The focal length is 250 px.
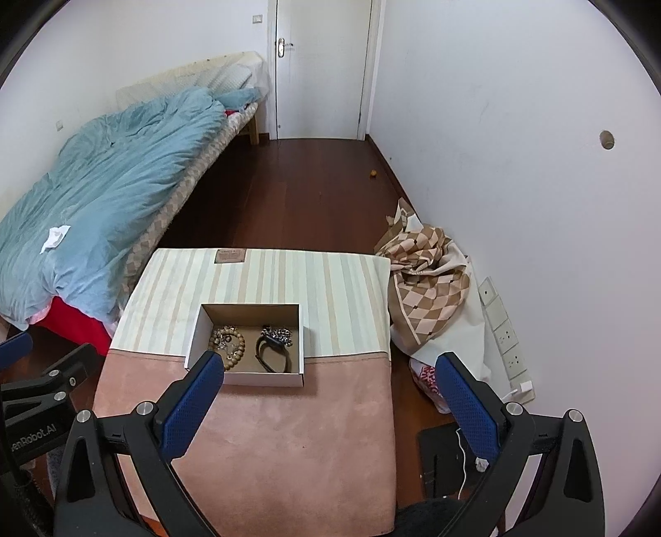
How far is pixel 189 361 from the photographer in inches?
13.19

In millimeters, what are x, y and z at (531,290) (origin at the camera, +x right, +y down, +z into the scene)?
(574, 27, 551)

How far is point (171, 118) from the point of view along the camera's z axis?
107.0cm

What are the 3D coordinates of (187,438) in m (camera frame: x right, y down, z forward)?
(-0.050, 0.056, 0.067)

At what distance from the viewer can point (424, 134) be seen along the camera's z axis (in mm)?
1129

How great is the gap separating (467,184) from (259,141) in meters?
2.048

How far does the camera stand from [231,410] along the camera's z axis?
35.6cm

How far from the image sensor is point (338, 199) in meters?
1.541

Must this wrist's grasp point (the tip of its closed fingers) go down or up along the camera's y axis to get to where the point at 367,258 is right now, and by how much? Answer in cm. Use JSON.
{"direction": "up", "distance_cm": 8.9}

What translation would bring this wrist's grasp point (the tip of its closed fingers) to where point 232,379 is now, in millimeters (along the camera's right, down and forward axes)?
(-150, 117, 226)

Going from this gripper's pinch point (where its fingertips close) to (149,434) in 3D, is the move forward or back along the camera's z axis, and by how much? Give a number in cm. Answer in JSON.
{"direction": "back", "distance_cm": 7.8}

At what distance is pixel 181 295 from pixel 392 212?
1.309 meters

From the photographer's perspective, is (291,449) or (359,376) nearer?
(291,449)

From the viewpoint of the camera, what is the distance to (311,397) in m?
0.383

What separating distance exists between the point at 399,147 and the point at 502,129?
3.395 feet

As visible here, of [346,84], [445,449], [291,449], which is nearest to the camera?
[291,449]

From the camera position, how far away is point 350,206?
150.1 centimetres

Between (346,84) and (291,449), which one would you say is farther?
(346,84)

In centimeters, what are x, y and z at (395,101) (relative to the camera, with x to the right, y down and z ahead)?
(47.5, -126.0, 142.6)

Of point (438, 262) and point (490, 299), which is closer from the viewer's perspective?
point (490, 299)

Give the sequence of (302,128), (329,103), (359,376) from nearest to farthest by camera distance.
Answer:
(359,376) → (329,103) → (302,128)

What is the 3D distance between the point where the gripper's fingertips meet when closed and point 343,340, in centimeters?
33.2

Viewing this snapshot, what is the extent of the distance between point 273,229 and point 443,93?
3.676ft

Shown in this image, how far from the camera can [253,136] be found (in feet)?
6.672

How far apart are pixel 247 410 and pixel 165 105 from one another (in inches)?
82.00

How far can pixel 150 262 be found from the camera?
544 mm

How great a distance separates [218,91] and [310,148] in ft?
3.301
